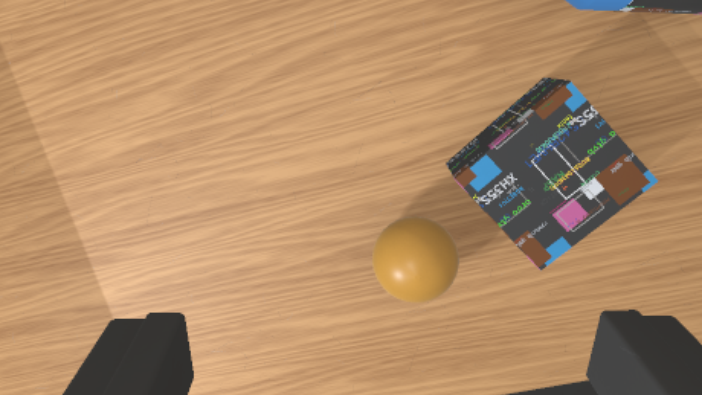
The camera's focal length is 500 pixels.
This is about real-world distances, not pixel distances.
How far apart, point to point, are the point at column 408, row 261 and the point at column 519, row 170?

8.1 cm

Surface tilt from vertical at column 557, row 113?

90°

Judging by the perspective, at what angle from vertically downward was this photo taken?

16°

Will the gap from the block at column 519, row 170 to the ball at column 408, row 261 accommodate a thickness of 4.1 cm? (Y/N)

N

